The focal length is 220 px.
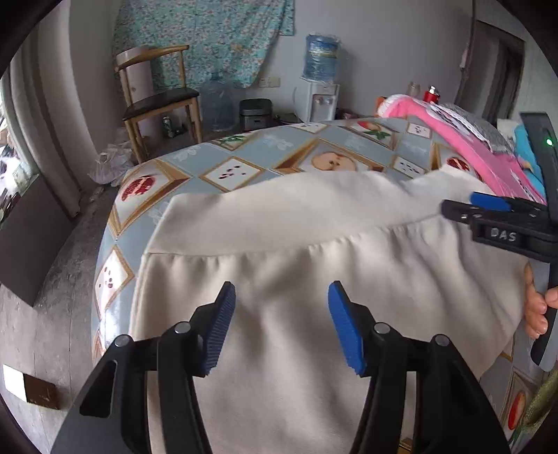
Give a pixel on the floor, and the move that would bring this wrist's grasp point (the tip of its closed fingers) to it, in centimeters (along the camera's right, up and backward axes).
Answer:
(189,139), offset (-66.6, 73.5, -125.2)

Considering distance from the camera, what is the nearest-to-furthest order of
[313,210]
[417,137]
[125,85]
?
[313,210]
[417,137]
[125,85]

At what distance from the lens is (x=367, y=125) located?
429 millimetres

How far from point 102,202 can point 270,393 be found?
1.389m

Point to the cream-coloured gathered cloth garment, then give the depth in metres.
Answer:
[296,279], 0.165 metres

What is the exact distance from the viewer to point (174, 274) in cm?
16.3

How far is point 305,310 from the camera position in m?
0.147

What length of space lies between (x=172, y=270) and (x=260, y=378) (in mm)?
112

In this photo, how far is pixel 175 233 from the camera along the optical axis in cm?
19.2

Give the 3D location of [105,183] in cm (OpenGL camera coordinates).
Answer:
(-111.2, 32.5, -100.8)

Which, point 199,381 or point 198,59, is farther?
point 198,59

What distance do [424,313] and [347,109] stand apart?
6.845ft

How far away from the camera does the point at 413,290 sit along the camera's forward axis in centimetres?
15.6

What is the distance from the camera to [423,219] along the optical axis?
0.675ft

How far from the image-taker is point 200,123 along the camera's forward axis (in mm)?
1021

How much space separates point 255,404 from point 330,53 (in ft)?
6.022

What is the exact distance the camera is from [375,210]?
20.8 cm

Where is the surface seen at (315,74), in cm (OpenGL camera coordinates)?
(28.3, 123.9, -130.6)

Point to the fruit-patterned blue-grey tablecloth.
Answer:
[244,154]

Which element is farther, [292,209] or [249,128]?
[249,128]
